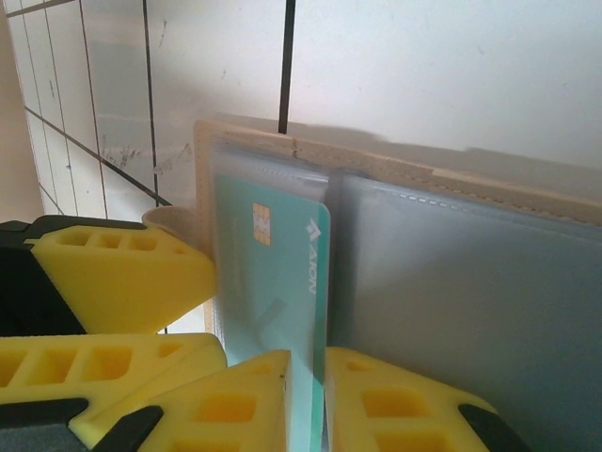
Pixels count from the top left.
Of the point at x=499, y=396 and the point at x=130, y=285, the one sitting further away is the point at x=130, y=285.
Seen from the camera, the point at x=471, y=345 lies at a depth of 7.6cm.
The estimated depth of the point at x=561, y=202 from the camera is 6.1cm.
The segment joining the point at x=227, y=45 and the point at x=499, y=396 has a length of 12.5cm.
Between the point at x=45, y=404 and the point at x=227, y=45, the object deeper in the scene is the point at x=227, y=45.
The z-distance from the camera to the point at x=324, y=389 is 9.6cm.
